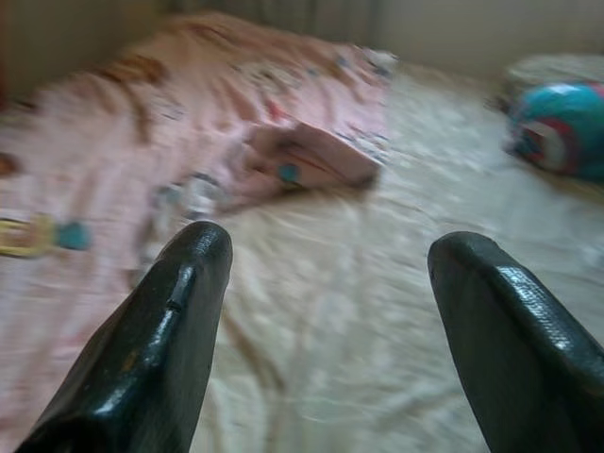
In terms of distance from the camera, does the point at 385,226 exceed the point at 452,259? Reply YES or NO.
YES.

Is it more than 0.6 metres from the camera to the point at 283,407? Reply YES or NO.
NO.

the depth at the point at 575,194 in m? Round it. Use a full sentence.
The scene depth at the point at 575,194 is 0.84 metres.

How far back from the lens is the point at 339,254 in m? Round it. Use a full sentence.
Looking through the camera, the point at 339,254 is about 0.57 metres away.

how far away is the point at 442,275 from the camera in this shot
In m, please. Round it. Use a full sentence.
In camera coordinates, the point at 442,275 has a depth of 0.10 metres.

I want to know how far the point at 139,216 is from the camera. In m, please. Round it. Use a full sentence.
The point at 139,216 appears at a camera distance of 0.49 metres.

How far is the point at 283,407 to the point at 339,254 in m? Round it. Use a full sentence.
Taking depth into account, the point at 283,407 and the point at 339,254 are 0.25 metres apart.

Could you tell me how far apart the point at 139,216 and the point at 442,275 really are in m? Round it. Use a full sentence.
The point at 442,275 lies at a distance from the point at 139,216 of about 0.47 metres.

